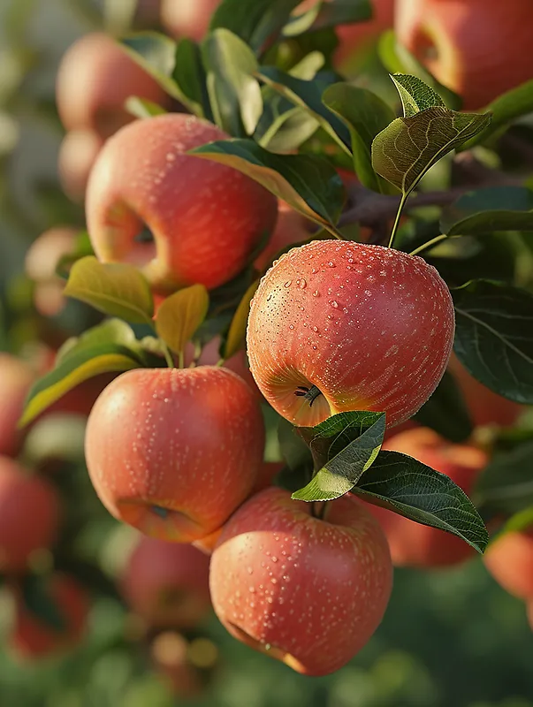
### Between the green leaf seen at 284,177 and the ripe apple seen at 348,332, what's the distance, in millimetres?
114 mm

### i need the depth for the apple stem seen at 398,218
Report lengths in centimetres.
52.1 cm

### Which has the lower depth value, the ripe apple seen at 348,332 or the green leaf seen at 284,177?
The ripe apple

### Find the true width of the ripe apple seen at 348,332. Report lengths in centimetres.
7.4 cm

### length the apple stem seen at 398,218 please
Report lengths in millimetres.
21 mm

